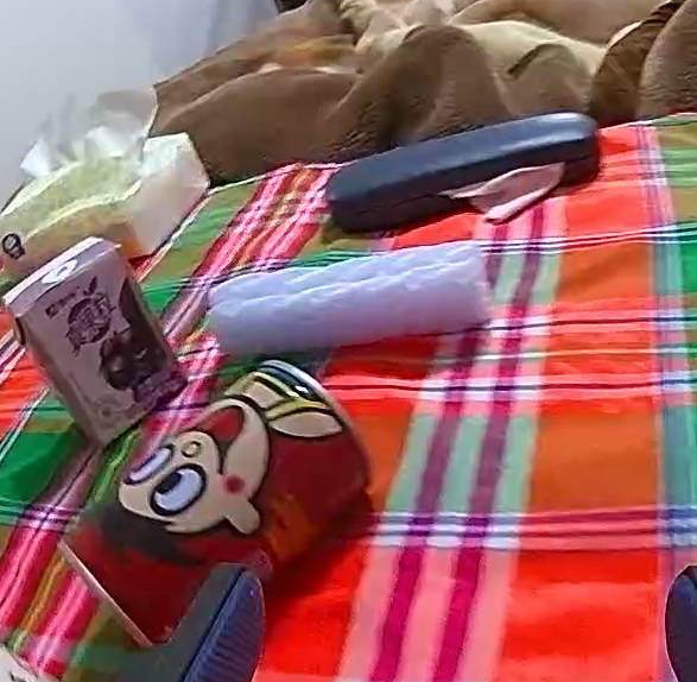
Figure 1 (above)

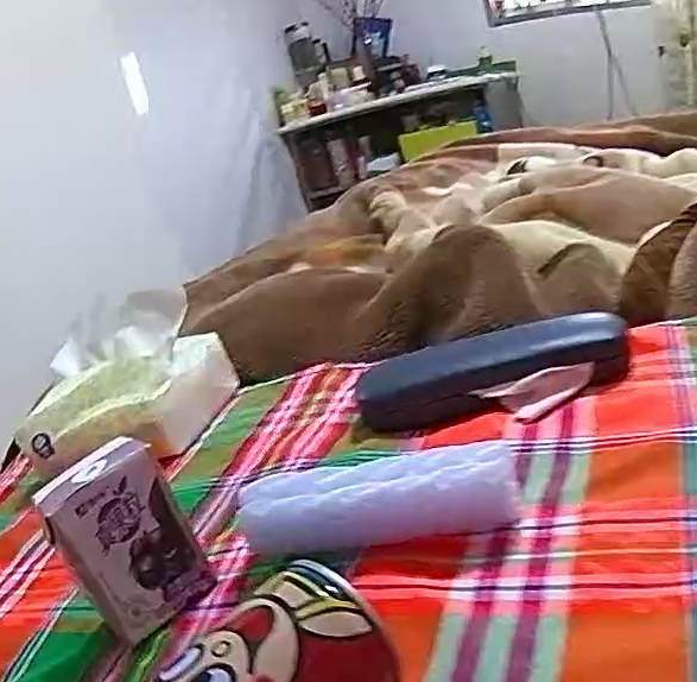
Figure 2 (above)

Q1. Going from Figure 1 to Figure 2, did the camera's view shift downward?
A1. no

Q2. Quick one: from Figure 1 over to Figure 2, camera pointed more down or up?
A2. up

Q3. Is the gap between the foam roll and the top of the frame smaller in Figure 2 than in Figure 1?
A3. no

